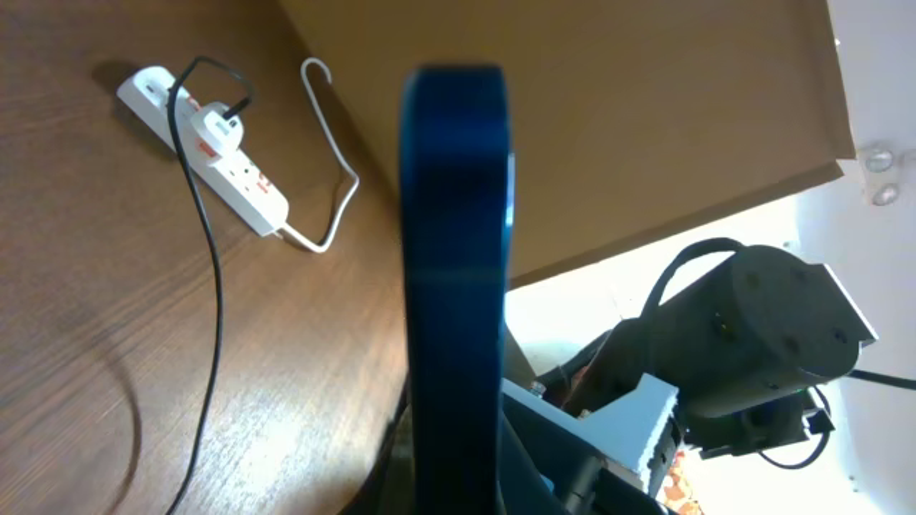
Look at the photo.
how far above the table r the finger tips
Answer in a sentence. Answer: I'd estimate 32.5 cm.
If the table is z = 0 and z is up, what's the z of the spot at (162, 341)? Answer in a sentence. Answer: Its height is 0.0 cm.
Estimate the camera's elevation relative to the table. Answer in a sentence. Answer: It's 36.7 cm up.
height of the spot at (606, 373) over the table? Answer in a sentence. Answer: Its height is 34.0 cm.
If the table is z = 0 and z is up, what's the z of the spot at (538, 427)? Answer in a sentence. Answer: Its height is 32.6 cm.
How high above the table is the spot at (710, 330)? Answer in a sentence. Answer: It's 38.8 cm up.
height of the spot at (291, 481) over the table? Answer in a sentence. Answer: Its height is 0.0 cm.
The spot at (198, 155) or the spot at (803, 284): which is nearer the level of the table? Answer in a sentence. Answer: The spot at (198, 155) is lower.
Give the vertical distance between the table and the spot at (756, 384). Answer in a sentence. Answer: It's 39.6 cm up.
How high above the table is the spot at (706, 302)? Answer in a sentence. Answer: It's 39.2 cm up.
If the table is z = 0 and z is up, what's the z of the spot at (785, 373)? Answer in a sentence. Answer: Its height is 40.5 cm.
